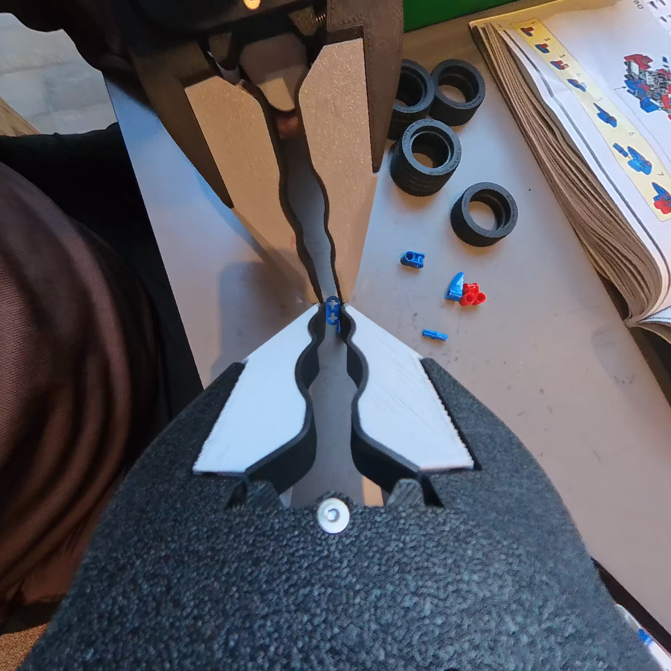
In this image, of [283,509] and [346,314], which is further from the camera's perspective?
[346,314]

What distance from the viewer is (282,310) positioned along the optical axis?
184mm

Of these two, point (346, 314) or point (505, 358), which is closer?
point (346, 314)

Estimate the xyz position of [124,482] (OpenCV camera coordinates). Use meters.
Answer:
(-0.045, 0.032, 0.060)

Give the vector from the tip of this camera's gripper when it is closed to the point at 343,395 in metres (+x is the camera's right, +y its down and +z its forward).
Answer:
(0.006, 0.052, 0.029)

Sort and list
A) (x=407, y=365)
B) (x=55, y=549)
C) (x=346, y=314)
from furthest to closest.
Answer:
(x=55, y=549)
(x=346, y=314)
(x=407, y=365)

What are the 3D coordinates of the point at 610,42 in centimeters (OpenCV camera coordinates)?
(21.8, -23.3, 22.3)

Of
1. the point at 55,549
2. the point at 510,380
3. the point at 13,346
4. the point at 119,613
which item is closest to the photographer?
the point at 119,613

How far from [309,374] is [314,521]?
0.192 ft

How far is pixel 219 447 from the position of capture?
68 mm

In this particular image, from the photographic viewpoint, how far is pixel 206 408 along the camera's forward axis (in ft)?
0.255

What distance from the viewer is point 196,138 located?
0.108 metres

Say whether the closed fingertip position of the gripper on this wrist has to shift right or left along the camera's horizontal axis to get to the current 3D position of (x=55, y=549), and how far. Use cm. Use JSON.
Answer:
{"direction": "left", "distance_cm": 21.4}

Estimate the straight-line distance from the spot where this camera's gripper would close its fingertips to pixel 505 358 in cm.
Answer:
13.1

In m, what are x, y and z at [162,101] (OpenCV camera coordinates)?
(-0.063, -0.085, 0.103)

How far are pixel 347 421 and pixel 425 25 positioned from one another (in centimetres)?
30.9

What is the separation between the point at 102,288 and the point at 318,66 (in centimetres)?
20.9

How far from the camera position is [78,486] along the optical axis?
0.192m

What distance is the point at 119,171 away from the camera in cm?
30.1

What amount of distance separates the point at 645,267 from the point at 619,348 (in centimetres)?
5.9

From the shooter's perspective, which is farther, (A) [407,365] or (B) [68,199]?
(B) [68,199]

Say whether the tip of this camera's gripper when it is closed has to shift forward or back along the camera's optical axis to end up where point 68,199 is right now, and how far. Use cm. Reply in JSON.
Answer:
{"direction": "forward", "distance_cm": 12.8}

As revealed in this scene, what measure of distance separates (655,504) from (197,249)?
356 millimetres

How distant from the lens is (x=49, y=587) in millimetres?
225

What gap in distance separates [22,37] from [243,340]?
144.8 cm

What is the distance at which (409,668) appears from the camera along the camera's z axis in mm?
36

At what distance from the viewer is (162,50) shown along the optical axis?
9.6 centimetres
